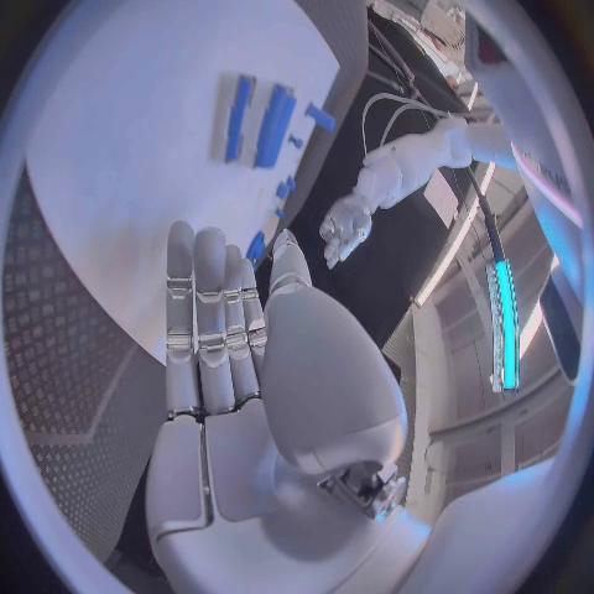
How far away from the viewer does the block at (272,128) sit (meters)? Leave out the unit.
=> 0.112
Say the depth of pixel (374,261). I need it in meters. Leave out the unit.
=> 1.030
Compared with pixel (401,265), is pixel (423,319) farther from the camera? (Y/N)
=> Y
Give the depth of pixel (405,246) relative to the camera. I need it in meters. Leave out the unit.
=> 0.958
